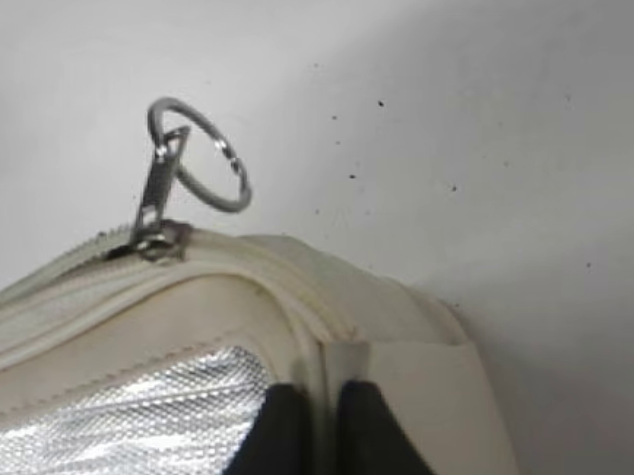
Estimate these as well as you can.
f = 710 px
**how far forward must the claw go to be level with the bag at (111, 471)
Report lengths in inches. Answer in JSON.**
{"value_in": 0.3}

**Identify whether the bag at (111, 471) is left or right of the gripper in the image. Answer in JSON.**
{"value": "left"}

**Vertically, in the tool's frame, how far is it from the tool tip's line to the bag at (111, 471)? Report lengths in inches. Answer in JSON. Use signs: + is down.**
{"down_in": 0.4}

